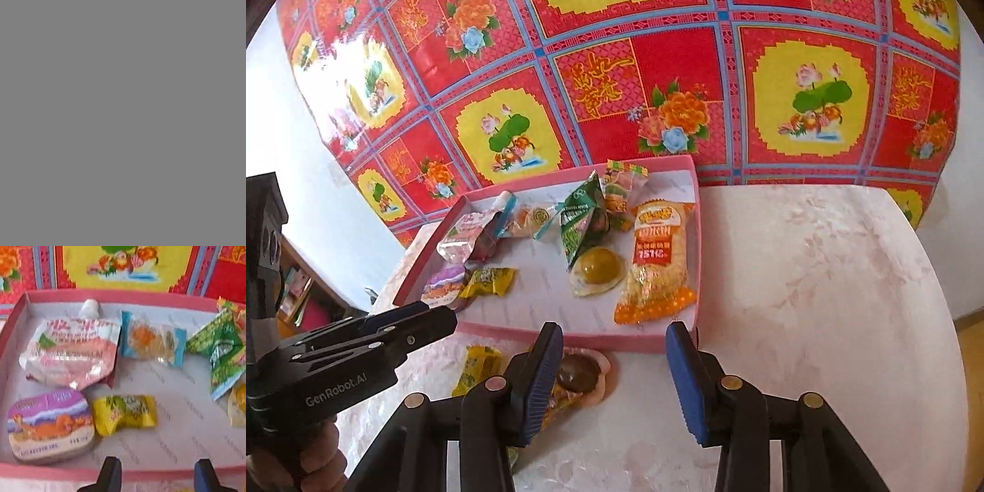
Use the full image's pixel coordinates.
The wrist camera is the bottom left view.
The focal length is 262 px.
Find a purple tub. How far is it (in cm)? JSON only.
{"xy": [50, 424], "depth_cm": 15.8}
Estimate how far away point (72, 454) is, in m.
0.155
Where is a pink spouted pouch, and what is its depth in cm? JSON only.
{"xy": [70, 356], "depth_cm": 17.1}
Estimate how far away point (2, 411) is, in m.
0.173
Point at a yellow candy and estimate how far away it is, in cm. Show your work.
Pixel: (126, 414)
Endpoints: (121, 395), (127, 428)
Apparent size = √((127 - 121)² + (428 - 395)²) = 34 px
True size ≈ 2.3 cm
Depth = focal length × true size / apparent size = 262 × 2.3 / 34 = 17.7 cm
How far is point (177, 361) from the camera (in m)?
0.211
